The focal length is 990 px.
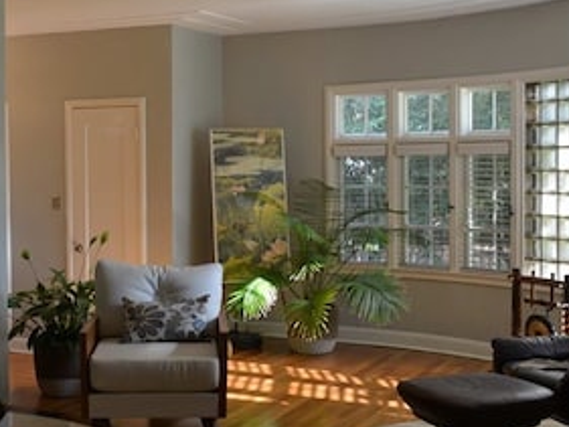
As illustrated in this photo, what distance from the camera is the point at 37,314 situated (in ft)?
19.8

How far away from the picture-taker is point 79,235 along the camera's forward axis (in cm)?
781

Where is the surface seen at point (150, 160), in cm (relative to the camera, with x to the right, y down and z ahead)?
(-104, -41, 768)

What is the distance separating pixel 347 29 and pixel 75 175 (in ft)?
8.07

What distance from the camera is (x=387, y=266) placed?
26.2 feet

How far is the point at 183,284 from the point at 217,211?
229cm

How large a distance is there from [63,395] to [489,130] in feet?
12.0

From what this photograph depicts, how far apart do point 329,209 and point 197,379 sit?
3.41 m

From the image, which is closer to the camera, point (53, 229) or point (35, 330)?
point (35, 330)

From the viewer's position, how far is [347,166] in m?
8.13

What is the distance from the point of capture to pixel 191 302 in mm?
5472

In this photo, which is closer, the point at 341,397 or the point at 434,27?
the point at 341,397

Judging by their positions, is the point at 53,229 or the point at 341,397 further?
the point at 53,229

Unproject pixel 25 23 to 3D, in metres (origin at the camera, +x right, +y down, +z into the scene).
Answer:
(-1.98, -1.46, 7.39)

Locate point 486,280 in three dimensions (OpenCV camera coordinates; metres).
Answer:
(1.47, 0.49, 7.50)

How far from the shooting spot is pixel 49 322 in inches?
237

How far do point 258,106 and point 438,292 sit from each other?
6.91 ft

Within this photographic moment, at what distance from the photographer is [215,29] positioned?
7958 mm

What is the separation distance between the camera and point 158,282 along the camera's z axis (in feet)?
18.3

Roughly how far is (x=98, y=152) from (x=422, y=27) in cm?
269

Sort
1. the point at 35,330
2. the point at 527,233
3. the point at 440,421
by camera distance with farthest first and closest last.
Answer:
the point at 527,233 > the point at 35,330 > the point at 440,421

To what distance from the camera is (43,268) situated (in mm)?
7871

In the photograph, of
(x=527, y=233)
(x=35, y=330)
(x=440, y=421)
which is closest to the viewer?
(x=440, y=421)
